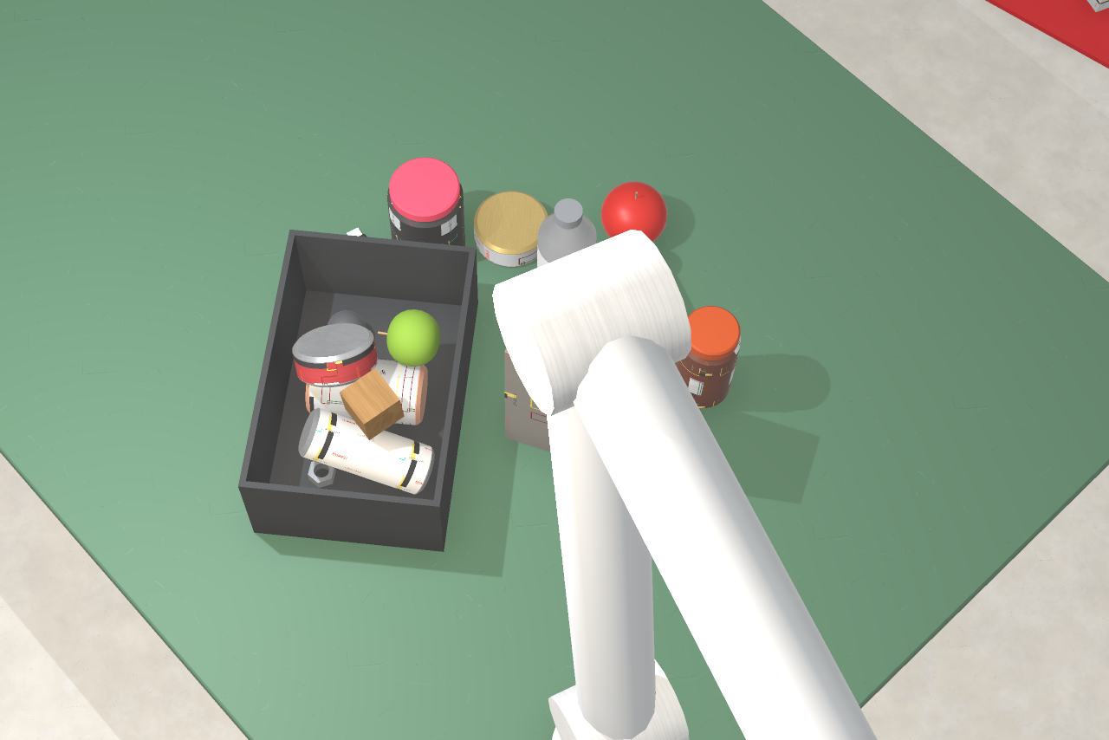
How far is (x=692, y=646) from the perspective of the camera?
177.8cm

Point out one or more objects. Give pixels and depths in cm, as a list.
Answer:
- jar (710, 354): 179.3 cm

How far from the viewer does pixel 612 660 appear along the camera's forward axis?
4.709ft

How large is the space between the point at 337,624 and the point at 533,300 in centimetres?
78.4

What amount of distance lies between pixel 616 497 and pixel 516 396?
0.55 m

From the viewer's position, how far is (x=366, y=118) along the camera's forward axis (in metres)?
2.07

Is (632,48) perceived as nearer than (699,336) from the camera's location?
No

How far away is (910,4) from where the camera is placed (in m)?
3.00

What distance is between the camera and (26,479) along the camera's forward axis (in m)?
1.85

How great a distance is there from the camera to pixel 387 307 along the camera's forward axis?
6.398 feet

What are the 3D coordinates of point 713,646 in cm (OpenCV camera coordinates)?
(9.5, 16.6, 104.5)

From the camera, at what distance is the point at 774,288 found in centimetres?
197.6

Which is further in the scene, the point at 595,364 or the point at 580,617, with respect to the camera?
the point at 580,617

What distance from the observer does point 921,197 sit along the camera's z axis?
203.7cm

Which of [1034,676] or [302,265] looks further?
[1034,676]

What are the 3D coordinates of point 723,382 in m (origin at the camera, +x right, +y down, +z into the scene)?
(0.179, 0.013, 1.853)

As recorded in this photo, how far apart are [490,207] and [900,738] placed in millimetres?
984

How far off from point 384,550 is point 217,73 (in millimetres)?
653
